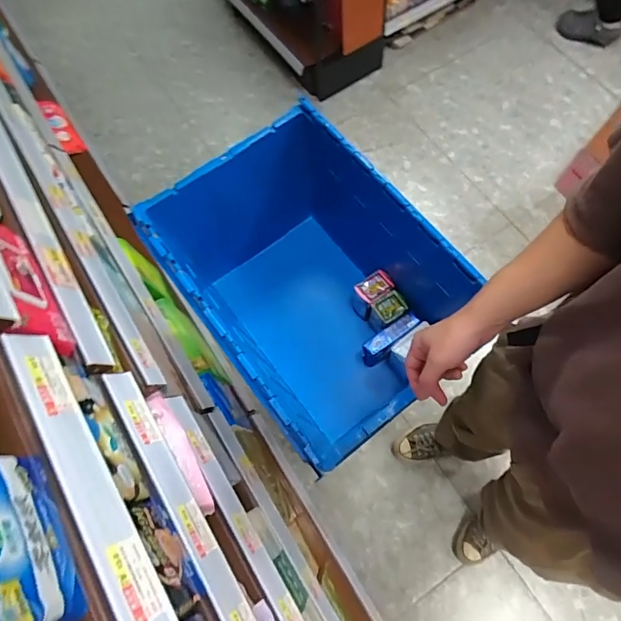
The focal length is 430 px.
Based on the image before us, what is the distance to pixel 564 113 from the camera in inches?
77.50

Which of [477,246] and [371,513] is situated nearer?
[371,513]

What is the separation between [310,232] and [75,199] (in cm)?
63.2

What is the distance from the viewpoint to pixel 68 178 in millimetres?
1220

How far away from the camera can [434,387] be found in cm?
53.0

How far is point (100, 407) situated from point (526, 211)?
5.853ft

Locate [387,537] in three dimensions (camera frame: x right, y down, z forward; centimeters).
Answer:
(24.9, 73.5, 135.5)

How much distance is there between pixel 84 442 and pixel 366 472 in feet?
3.84

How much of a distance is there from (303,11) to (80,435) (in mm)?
1969

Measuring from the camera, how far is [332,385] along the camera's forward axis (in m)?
1.06

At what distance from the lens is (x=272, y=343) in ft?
3.62

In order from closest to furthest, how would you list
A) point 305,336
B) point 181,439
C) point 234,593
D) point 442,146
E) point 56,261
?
point 234,593 < point 56,261 < point 181,439 < point 305,336 < point 442,146

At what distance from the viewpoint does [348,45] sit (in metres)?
1.80

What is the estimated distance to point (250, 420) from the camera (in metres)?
1.29

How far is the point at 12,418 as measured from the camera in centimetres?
36.6

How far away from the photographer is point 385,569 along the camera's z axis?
1.33 metres

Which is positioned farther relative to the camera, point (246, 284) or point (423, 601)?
point (423, 601)

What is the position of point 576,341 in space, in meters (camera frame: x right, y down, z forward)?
(0.256, 0.030, 0.399)

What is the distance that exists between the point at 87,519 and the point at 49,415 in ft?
0.32

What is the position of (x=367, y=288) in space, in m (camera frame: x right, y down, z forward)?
(0.137, -0.051, 1.000)

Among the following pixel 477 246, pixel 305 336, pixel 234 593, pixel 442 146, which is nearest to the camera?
pixel 234 593

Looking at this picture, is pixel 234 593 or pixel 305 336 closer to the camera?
pixel 234 593

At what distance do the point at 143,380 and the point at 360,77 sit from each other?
1.87 metres
